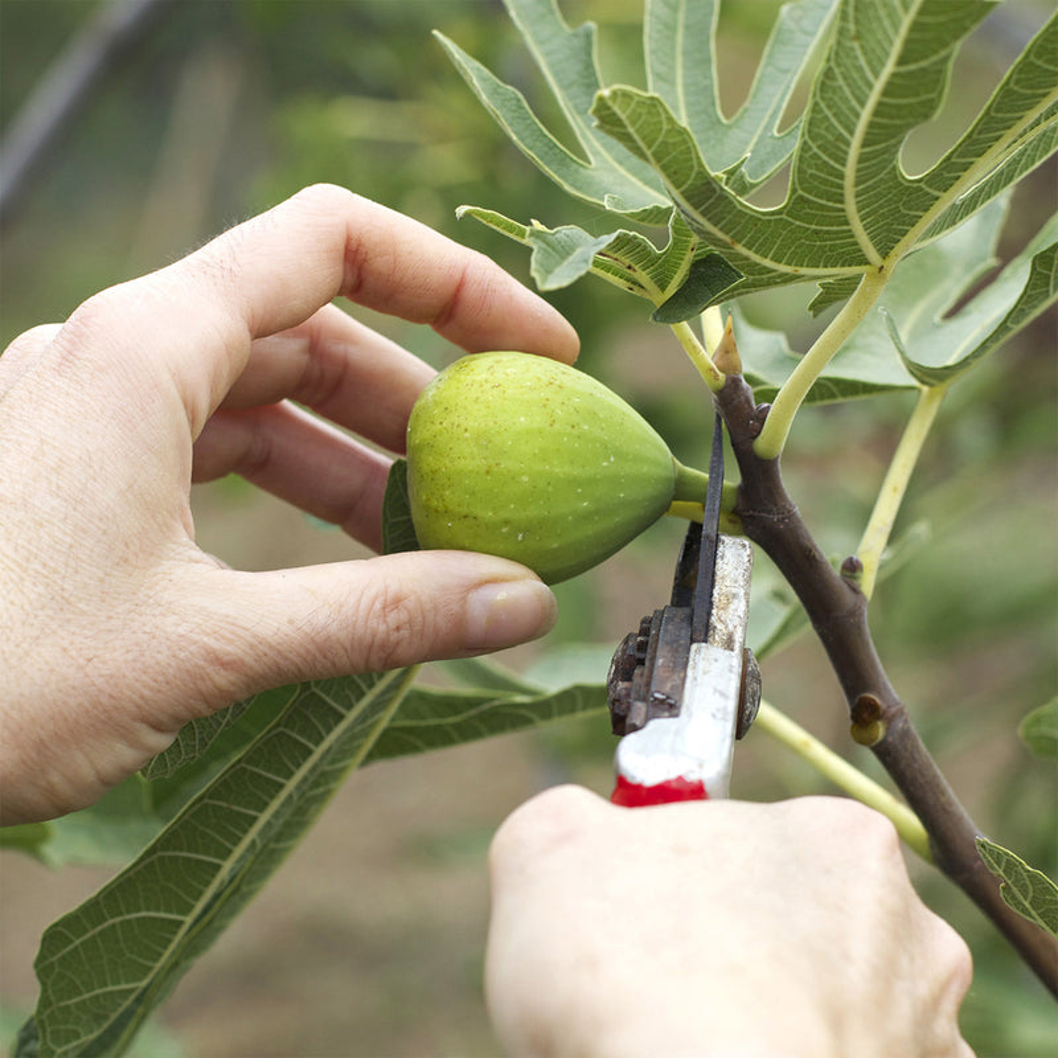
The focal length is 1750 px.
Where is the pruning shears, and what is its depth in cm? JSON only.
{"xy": [687, 669], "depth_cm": 34.5}
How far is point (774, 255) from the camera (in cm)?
35.0
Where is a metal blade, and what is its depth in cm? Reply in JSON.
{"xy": [709, 540], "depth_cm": 36.7}
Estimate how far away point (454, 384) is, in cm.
37.6
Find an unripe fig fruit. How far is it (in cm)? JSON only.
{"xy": [534, 466], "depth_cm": 36.4}
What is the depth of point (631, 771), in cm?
31.9
